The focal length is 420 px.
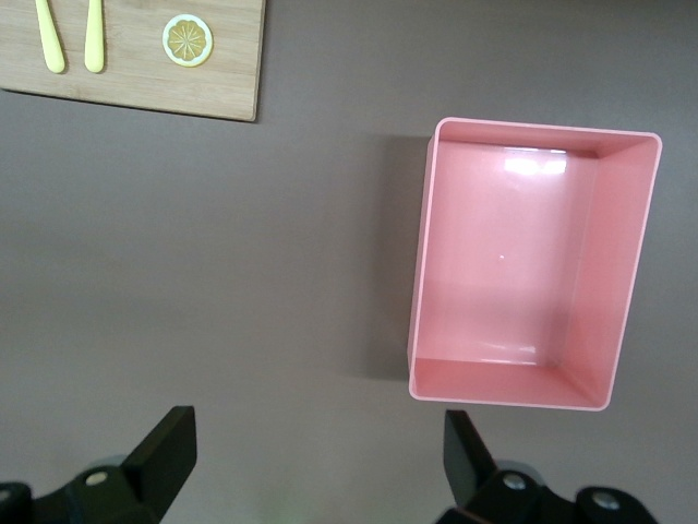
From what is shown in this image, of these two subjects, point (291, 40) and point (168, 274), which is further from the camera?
point (168, 274)

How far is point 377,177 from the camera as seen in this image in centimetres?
54.6

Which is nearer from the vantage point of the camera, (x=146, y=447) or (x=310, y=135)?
(x=146, y=447)

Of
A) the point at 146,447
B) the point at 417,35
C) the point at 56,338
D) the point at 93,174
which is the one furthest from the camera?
the point at 56,338

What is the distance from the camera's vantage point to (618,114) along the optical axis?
0.525 meters

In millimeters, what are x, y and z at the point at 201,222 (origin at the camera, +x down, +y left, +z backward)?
(-55, 200, -561)

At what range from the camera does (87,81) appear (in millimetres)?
522

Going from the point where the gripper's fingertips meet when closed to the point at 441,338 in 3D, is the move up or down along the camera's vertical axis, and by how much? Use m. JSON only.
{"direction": "down", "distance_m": 0.045}

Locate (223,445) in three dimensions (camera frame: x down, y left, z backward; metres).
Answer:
(0.271, 0.192, -0.625)

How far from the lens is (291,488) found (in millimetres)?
638

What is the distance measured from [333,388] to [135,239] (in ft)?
1.118

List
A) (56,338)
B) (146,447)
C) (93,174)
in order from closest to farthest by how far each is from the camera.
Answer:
1. (146,447)
2. (93,174)
3. (56,338)

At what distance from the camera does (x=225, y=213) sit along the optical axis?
559 millimetres

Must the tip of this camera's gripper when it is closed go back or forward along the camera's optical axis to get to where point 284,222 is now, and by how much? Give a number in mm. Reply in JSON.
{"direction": "forward", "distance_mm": 396}

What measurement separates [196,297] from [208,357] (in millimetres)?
89

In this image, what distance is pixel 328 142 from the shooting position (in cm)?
53.9

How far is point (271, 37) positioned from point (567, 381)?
58.4 centimetres

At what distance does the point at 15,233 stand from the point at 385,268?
1.655 ft

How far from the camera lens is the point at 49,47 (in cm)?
50.9

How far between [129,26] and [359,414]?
0.588m

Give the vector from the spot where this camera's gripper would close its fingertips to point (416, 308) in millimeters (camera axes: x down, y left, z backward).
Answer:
(-5, -90, -355)

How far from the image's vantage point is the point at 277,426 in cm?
61.8

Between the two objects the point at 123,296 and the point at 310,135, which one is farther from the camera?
the point at 123,296

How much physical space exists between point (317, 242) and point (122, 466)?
0.458 m

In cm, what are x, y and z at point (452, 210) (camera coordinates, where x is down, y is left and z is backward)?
(-7.0, -13.1, -55.2)

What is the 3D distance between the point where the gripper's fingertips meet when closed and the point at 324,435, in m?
0.495

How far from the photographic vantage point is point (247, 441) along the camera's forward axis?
0.624 metres
